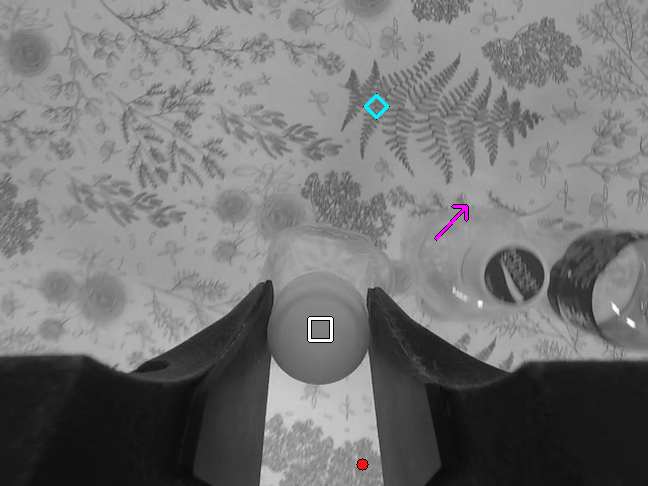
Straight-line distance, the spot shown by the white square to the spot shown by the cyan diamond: 243 mm.
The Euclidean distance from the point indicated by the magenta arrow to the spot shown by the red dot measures 233 mm.
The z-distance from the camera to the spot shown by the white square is 125 mm.
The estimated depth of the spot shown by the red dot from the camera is 336 mm.
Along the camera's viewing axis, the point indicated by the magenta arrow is 321 mm out.
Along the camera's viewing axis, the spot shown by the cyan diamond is 322 mm out.
